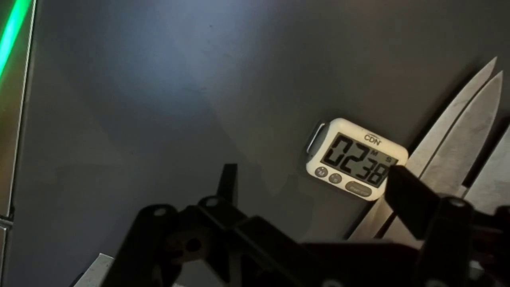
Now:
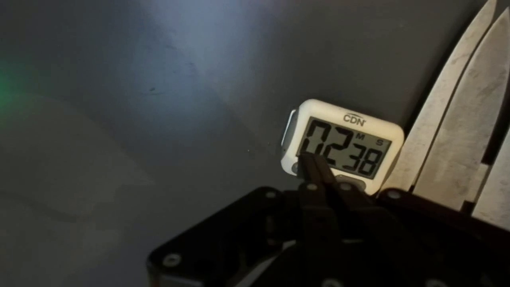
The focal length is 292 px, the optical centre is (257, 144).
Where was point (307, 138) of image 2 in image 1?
[332, 148]
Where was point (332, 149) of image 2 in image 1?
[350, 160]
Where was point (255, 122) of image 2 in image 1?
[287, 128]
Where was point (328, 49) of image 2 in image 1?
[359, 78]
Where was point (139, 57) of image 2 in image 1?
[196, 59]
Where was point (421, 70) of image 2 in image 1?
[428, 106]
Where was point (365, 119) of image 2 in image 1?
[381, 140]
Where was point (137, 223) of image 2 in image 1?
[166, 200]
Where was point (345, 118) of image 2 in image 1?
[365, 137]
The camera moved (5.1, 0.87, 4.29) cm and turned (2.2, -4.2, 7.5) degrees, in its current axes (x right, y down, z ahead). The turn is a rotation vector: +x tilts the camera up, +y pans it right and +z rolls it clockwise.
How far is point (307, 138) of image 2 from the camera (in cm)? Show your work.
Match in image 1: (332, 148)
Lens distortion: small
Without the rotation = (332, 148) rotated by (-2.2, 4.2, -7.5) degrees = (356, 148)
Shift in x = 356 - 307 = 49 px
Pixels from centre = 356 - 257 = 99 px
Depth = (focal length * move right - pixels from centre * move ahead) / shift = (292 * 5.1 - 99 * 4.29) / 49 = (1489.2 - 424.71) / 49 = 1064.49 / 49 = 21.7 cm
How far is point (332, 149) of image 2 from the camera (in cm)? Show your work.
Match in image 1: (350, 160)
Lens distortion: small
Without the rotation = (350, 160) rotated by (-2.2, 4.2, -7.5) degrees = (376, 158)
Shift in x = 376 - 332 = 44 px
Pixels from centre = 376 - 257 = 119 px
Depth = (focal length * move right - pixels from centre * move ahead) / shift = (292 * 5.1 - 119 * 4.29) / 44 = (1489.2 - 510.51) / 44 = 978.69 / 44 = 22.2 cm
